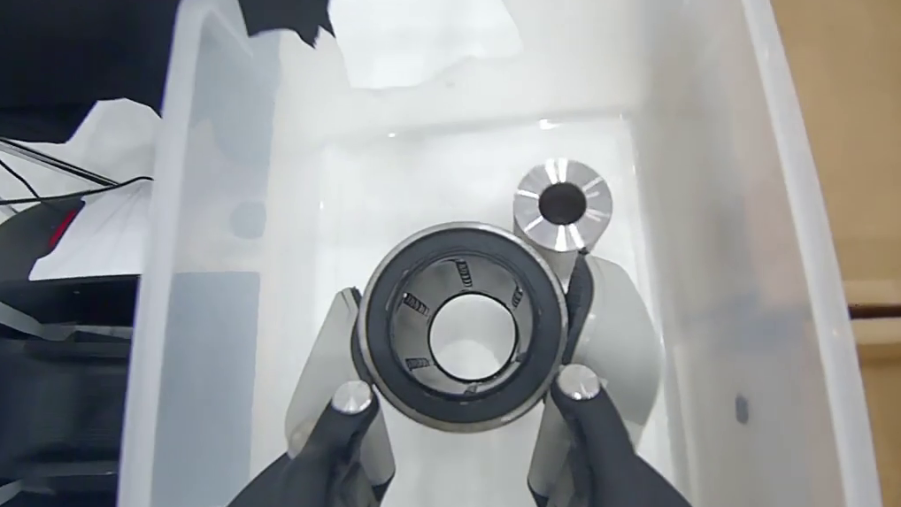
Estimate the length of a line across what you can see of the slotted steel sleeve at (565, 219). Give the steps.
True size: about 3.7 cm
Opposite edges: (517, 186), (597, 241)
Size in pixels = sqrt((597 - 517)^2 + (241 - 186)^2) = 97 px
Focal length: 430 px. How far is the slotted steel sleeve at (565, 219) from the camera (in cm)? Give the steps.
Depth = focal length * true size / size in pixels = 430 * 3.7 / 97 = 16.4 cm
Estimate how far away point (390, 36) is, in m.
0.171
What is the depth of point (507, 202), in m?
0.219
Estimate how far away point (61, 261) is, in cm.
49.0
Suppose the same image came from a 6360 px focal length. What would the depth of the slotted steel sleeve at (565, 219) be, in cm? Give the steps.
Depth = focal length * true size / size in pixels = 6360 * 3.7 / 97 = 242.6 cm
